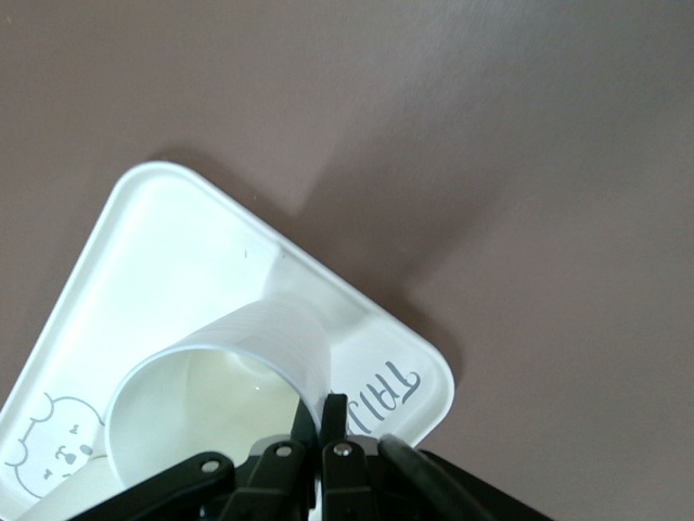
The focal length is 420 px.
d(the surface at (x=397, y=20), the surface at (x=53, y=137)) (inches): 7.7
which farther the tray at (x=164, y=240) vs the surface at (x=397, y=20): tray at (x=164, y=240)
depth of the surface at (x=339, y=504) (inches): 3.5
